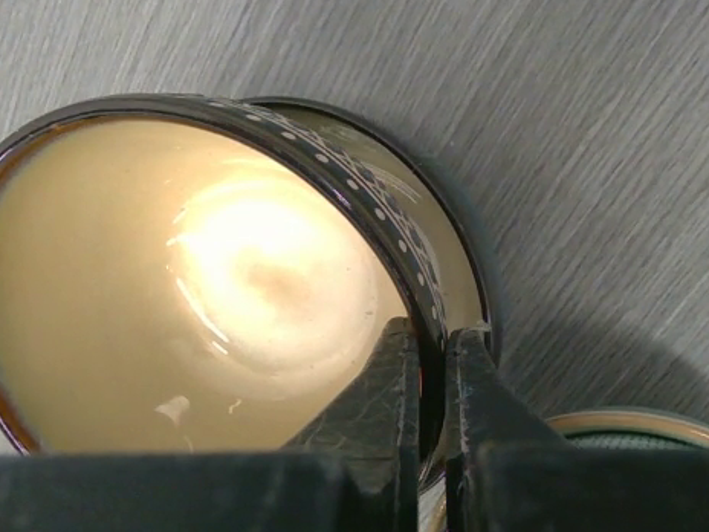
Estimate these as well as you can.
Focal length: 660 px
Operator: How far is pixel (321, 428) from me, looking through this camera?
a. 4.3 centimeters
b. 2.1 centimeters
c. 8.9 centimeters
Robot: c
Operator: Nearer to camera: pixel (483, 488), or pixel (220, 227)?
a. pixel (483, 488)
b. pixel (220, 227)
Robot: a
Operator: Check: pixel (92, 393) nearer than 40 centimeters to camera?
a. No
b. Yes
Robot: b
